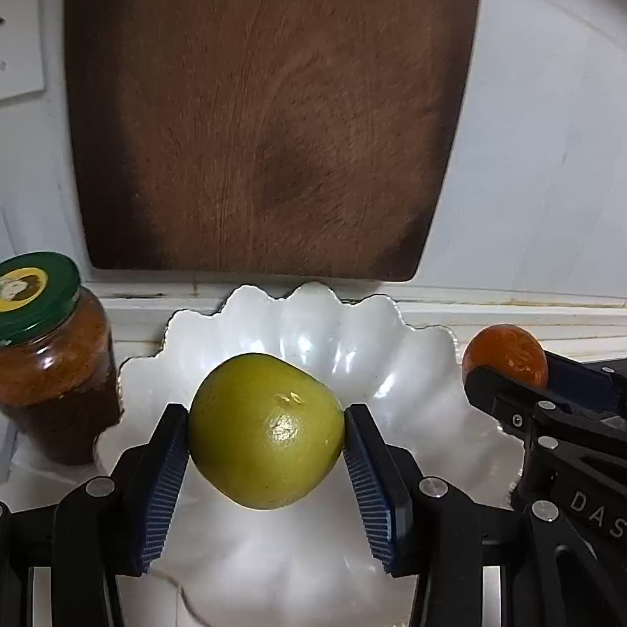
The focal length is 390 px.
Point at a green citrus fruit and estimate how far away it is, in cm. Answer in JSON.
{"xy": [267, 431], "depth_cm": 9.7}
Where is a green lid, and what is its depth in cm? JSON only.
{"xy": [21, 301], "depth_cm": 19.4}
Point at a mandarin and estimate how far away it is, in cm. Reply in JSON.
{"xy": [505, 355], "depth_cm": 15.4}
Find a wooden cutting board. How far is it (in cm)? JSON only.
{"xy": [271, 71], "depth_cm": 21.0}
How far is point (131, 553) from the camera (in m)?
0.061
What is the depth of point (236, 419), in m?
0.099
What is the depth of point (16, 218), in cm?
29.3
